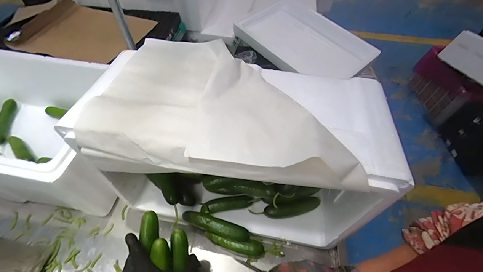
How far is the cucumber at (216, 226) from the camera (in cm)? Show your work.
Endpoints: (182, 214), (249, 238)
True size ≈ 14.9 cm
Size in pixels = √((249 - 182)² + (238 - 214)²) = 71 px
Focal length ≈ 230 px
Distance from the camera = focal length · true size / size in pixels = 230 · 14.9 / 71 = 48.3 cm
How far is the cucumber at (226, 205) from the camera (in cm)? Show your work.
Endpoints: (200, 207), (253, 199)
True size ≈ 11.7 cm
Size in pixels = √((253 - 200)² + (207 - 199)²) = 54 px
Distance from the camera = focal length · true size / size in pixels = 230 · 11.7 / 54 = 49.8 cm
